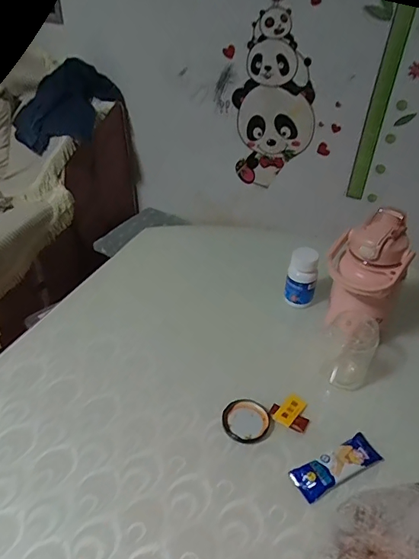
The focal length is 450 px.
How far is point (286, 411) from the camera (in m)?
0.636
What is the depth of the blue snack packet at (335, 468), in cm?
57.8
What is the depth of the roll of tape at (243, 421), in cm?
62.5
